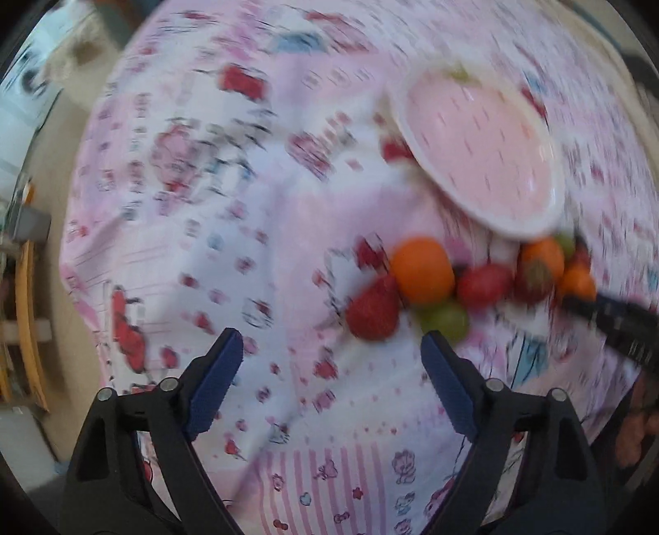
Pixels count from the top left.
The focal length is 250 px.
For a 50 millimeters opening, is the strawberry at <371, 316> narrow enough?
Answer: yes
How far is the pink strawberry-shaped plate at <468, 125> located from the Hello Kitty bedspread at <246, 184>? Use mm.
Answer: Straight-line distance, the pink strawberry-shaped plate at <468, 125> to the Hello Kitty bedspread at <246, 184>: 216 millimeters.
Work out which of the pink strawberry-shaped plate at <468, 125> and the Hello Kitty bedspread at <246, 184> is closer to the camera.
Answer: Between the Hello Kitty bedspread at <246, 184> and the pink strawberry-shaped plate at <468, 125>, the nearer to the camera turns out to be the Hello Kitty bedspread.
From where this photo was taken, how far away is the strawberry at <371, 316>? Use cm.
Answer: The strawberry at <371, 316> appears at a camera distance of 15 centimeters.
